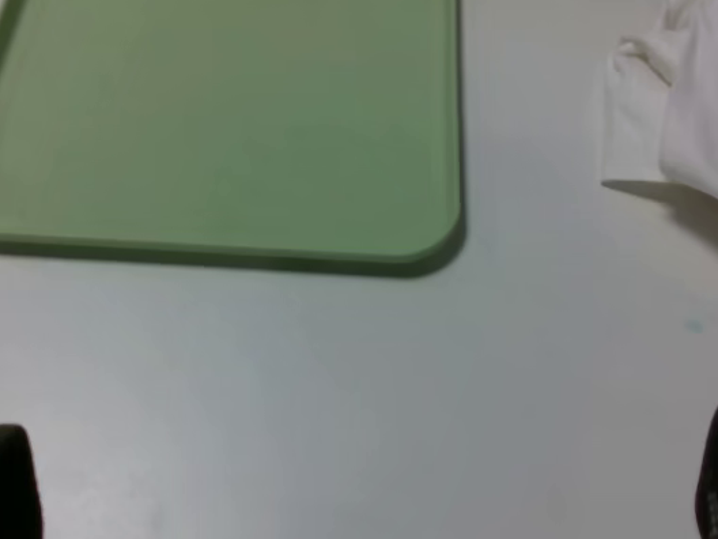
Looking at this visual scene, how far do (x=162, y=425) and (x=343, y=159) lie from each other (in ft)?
0.549

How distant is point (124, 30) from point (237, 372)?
230 millimetres

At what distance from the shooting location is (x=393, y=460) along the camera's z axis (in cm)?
35.4

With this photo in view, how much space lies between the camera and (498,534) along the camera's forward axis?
341 millimetres

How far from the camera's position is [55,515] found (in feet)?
1.100

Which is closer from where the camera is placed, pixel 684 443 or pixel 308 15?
pixel 684 443

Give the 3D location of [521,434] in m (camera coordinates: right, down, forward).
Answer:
(0.070, 0.071, 0.362)

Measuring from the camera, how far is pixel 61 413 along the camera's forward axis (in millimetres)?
358

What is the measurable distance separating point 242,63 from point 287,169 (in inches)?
3.21

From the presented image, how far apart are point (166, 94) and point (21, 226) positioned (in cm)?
10.9

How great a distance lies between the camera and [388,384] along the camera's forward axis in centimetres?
37.2

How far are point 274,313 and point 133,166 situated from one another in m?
0.115

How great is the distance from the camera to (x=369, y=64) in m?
0.475

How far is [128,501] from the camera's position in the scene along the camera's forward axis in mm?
340

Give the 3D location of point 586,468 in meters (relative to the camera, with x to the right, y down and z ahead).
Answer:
(0.095, 0.084, 0.354)

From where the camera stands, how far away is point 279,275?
0.400m

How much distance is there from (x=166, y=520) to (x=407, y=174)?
20.8cm

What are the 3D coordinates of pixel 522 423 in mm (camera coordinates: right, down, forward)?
(71, 67, 364)

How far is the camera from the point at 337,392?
0.369m
